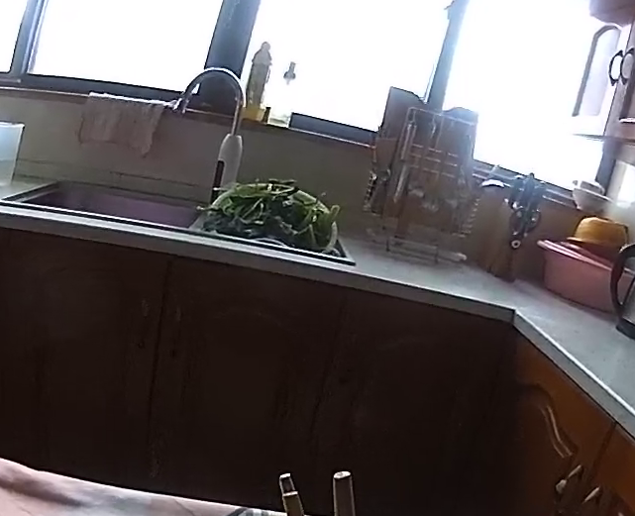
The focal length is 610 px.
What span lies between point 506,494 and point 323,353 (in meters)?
0.465

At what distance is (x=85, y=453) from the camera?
4.104ft

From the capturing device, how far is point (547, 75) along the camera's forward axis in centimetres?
188.9

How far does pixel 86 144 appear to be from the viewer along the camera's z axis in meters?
1.644

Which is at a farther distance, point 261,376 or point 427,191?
point 427,191

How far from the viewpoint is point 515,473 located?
105.2 centimetres

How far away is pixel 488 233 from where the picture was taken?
162.9cm

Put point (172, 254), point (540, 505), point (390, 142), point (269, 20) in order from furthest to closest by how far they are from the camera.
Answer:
point (269, 20) > point (390, 142) > point (172, 254) > point (540, 505)

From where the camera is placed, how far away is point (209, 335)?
121.7 cm

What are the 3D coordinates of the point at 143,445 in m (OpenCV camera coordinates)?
(-0.389, 0.394, 1.259)

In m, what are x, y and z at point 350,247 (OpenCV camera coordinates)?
(0.077, -0.027, 1.473)

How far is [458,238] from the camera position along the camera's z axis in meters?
1.599

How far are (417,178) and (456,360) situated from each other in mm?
521

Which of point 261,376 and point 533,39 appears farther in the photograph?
point 533,39

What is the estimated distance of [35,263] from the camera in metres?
1.156

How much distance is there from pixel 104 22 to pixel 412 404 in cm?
149.8

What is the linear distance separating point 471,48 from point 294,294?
1.155m

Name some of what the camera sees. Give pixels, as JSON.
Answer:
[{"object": "L-shaped counter", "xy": [567, 322]}]
